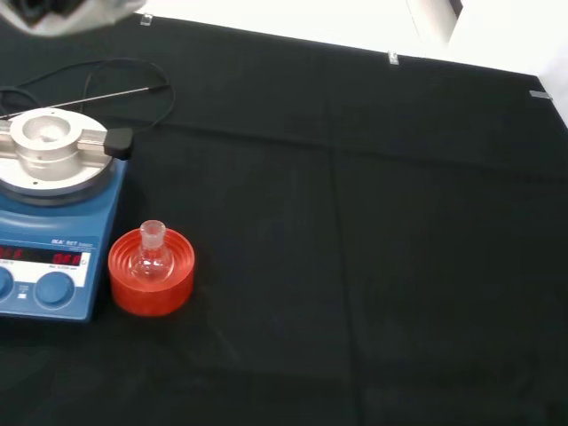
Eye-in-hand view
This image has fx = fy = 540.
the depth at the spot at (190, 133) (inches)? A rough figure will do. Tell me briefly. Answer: The camera is 33 inches from the spot at (190, 133).
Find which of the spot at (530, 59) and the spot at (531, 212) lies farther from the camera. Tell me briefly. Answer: The spot at (530, 59), I'd say.
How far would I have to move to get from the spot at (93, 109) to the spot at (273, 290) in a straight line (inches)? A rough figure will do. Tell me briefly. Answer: Estimated: 16 inches.
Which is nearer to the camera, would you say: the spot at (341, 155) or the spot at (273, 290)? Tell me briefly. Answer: The spot at (273, 290) sits closer.
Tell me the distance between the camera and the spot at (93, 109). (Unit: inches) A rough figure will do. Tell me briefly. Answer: Estimated at 33 inches.
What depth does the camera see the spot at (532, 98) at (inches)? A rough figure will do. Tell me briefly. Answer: Its depth is about 43 inches.
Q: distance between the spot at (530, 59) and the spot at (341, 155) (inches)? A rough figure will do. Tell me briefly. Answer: ~26 inches
